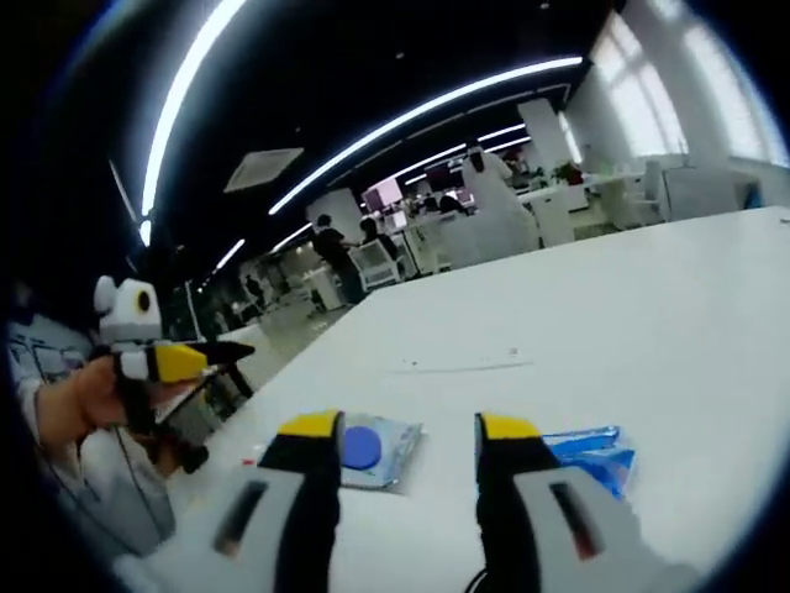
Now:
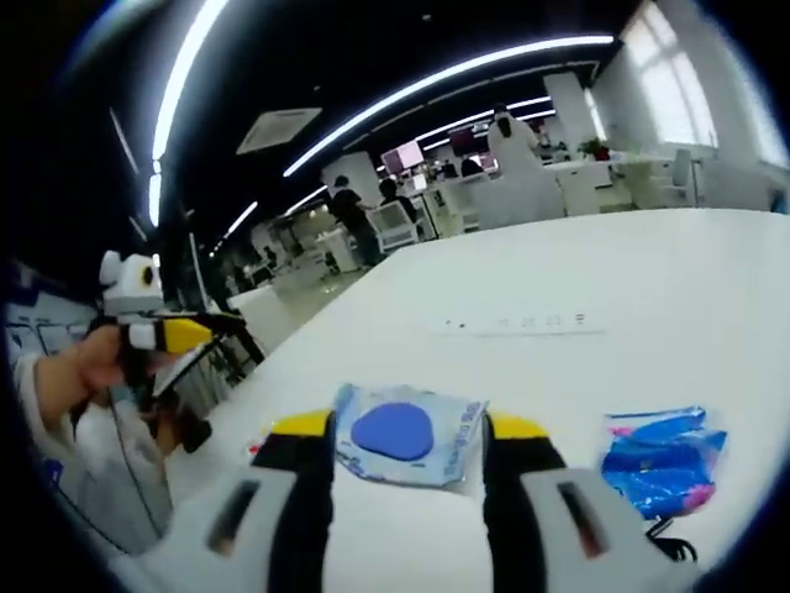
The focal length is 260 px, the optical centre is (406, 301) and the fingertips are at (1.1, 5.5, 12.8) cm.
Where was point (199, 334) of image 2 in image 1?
[194, 361]
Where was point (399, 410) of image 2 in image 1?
[357, 432]
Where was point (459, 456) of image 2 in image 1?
[395, 465]
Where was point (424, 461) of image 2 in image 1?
[372, 469]
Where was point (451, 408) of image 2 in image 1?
[394, 429]
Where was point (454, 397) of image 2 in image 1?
[396, 421]
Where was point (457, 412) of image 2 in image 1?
[398, 432]
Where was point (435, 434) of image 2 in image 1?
[382, 449]
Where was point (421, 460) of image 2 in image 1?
[371, 468]
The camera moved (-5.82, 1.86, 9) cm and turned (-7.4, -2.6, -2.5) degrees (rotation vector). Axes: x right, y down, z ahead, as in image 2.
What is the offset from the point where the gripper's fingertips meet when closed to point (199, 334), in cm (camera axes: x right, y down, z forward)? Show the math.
In image 1: (194, 361)
Lens distortion: too large to triangulate
Estimated depth ≈ 16.4 cm
Right of the camera ≈ -17.2 cm
Down from the camera ≈ 2.7 cm
From the fingertips = (right, down, depth) − fingertips = (-17.2, 2.7, 16.4) − (1.1, 5.5, 12.8) = (-18.3, -2.8, 3.6) cm
If I closed now, would that point be between the fingertips? no
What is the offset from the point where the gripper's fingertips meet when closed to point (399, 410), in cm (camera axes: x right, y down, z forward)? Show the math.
In image 1: (357, 432)
Lens distortion: too large to triangulate
Estimated depth ≈ 30.2 cm
Right of the camera ≈ -0.8 cm
Down from the camera ≈ 13.5 cm
From the fingertips = (right, down, depth) − fingertips = (-0.8, 13.5, 30.2) − (1.1, 5.5, 12.8) = (-1.9, 8.0, 17.4) cm
If I closed now, would that point be between the fingertips? no
